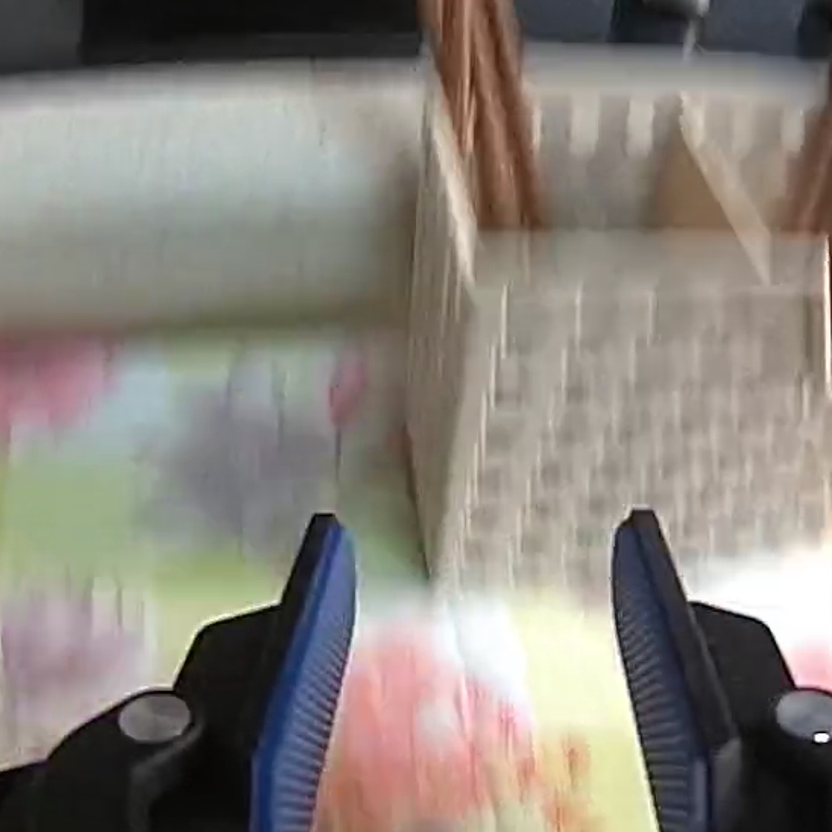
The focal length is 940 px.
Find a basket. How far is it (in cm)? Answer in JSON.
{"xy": [620, 359], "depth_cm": 21.6}
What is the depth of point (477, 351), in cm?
20.5
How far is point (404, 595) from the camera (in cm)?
29.4
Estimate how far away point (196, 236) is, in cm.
27.8
